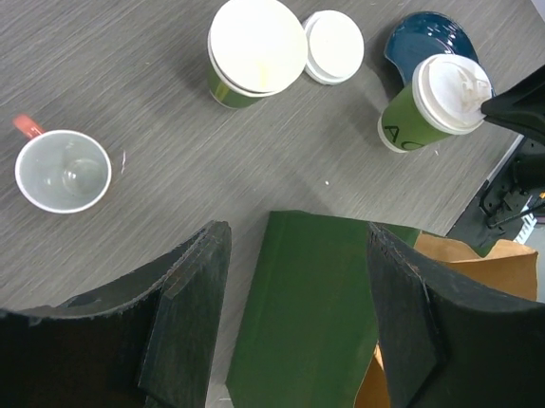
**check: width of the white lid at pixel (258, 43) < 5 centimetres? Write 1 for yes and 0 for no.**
0

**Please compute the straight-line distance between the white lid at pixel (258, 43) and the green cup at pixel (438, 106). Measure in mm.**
185 millimetres

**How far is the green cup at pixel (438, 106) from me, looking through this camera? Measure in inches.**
14.6 inches

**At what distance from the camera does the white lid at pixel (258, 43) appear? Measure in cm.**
33.1 centimetres

